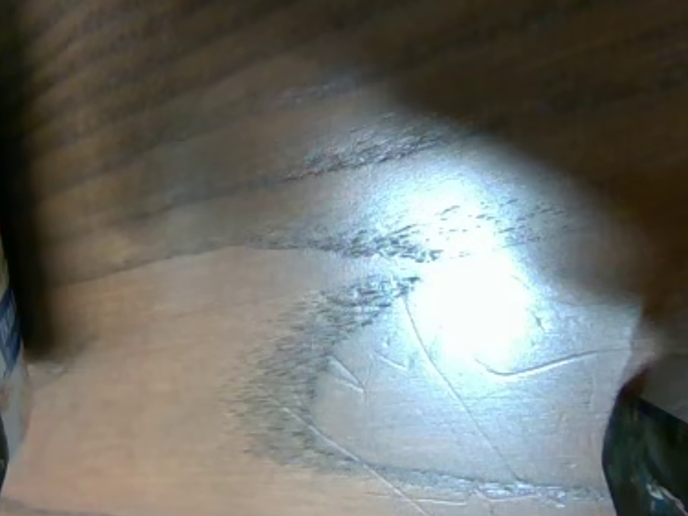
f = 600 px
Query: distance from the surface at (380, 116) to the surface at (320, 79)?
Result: About 11mm.
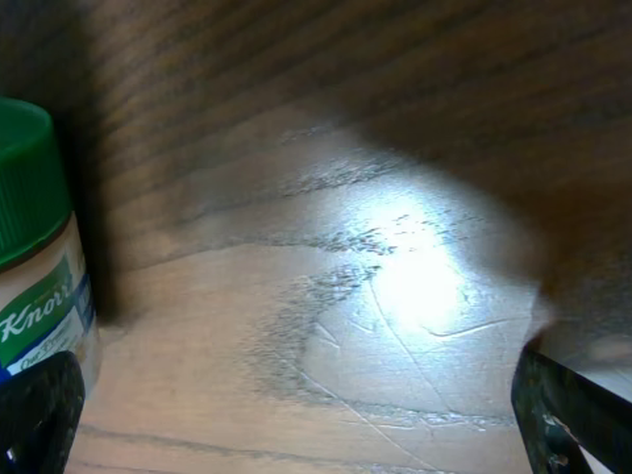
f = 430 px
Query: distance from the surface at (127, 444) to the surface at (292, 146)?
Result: About 159mm.
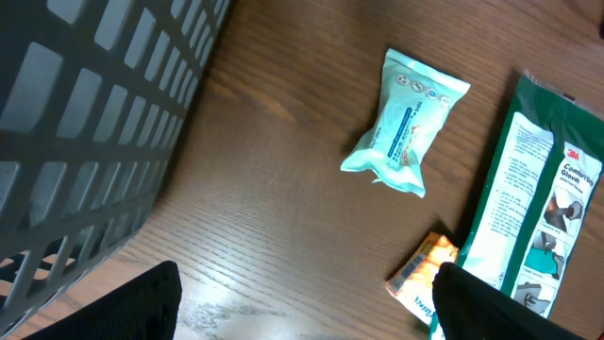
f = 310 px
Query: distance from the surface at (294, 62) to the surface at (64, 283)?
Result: About 249mm.
